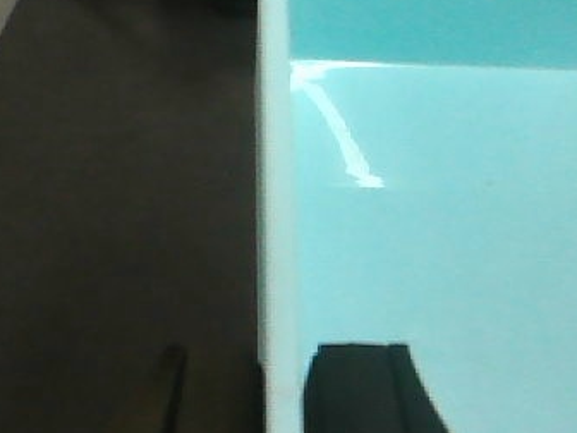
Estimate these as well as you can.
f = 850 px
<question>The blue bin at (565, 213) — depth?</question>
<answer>224 millimeters</answer>
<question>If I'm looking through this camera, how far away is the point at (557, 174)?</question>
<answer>228 millimeters</answer>
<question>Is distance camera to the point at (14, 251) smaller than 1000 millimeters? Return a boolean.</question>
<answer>True</answer>
